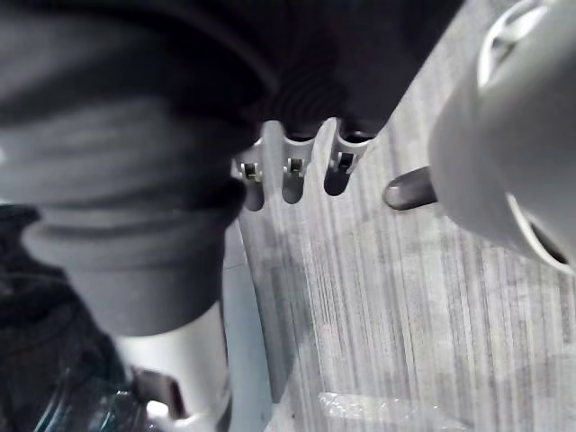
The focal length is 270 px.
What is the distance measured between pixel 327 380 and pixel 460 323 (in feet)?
1.025

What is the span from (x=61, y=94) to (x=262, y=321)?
2.262 ft

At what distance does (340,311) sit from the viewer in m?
0.608

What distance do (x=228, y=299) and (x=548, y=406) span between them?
63.1 cm

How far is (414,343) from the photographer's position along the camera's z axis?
557 mm

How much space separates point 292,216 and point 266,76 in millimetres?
569

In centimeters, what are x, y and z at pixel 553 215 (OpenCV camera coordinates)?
(15.5, -0.7, 15.1)

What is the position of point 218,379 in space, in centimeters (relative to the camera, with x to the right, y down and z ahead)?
(-1.6, 3.9, 7.0)

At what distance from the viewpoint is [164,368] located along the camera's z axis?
60 mm

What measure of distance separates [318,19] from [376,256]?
560 millimetres

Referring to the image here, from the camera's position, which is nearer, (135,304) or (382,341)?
(135,304)

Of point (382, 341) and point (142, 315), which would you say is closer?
point (142, 315)

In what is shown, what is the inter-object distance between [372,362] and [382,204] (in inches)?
13.44

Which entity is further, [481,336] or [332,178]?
[481,336]

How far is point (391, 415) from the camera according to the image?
583mm

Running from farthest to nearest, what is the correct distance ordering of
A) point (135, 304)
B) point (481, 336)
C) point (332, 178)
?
1. point (481, 336)
2. point (332, 178)
3. point (135, 304)

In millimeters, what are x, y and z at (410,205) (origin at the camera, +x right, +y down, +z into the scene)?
(254, -43, 529)

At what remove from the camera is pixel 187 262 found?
5.8cm

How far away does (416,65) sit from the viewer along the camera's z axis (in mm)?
75

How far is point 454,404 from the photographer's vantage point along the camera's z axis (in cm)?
53.6

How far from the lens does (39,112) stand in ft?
0.131

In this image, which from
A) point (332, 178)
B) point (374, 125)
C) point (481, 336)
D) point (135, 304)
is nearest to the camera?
point (135, 304)

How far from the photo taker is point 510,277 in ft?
1.606
